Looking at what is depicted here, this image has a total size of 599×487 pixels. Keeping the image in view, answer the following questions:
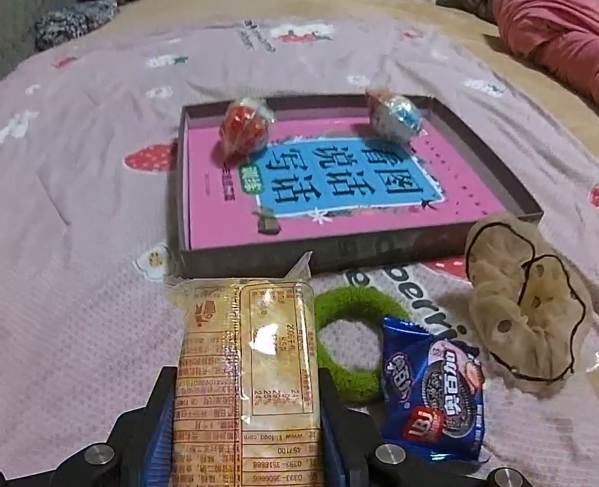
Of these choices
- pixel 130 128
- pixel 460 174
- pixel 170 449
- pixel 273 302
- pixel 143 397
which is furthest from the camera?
pixel 130 128

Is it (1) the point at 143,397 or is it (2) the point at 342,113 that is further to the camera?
(2) the point at 342,113

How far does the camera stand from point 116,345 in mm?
218

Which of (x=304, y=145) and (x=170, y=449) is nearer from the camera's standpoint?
(x=170, y=449)

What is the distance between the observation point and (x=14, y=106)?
18.57 inches

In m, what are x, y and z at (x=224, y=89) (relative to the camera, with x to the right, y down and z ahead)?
(-0.092, -0.200, 0.480)

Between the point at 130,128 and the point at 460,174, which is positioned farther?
the point at 130,128

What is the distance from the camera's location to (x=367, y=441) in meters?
0.08

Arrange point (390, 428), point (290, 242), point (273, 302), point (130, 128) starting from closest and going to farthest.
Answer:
1. point (273, 302)
2. point (390, 428)
3. point (290, 242)
4. point (130, 128)

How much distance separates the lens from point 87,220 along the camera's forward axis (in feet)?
0.99

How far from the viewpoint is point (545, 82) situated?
715mm

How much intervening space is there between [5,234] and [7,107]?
340 mm

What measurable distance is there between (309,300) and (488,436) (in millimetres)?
149

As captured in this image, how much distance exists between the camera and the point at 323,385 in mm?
104

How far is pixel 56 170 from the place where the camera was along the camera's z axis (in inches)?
13.95

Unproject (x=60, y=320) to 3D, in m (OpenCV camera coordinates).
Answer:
(-0.157, 0.049, 0.224)

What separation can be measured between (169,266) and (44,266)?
0.10 m

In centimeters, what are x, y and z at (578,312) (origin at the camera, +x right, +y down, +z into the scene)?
(17.9, 3.9, 20.4)

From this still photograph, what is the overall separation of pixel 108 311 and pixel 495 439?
9.84 inches

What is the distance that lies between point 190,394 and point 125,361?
0.14 meters

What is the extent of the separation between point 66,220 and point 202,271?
14.5cm

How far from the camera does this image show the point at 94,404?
0.19 metres

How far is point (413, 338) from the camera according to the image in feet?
0.65
